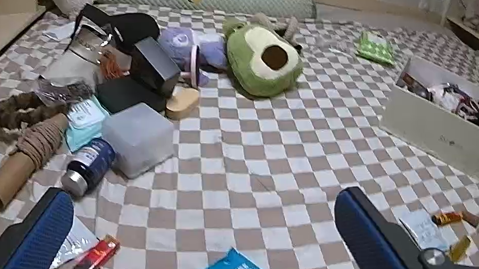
[request] Gust hitting the white cardboard box at (410, 117) on its centre-facing side: would it move right or left in the photo?
[reply] right
[request] Does the container at (140, 136) come after or before the image centre in a left-to-right scan?
[reply] before
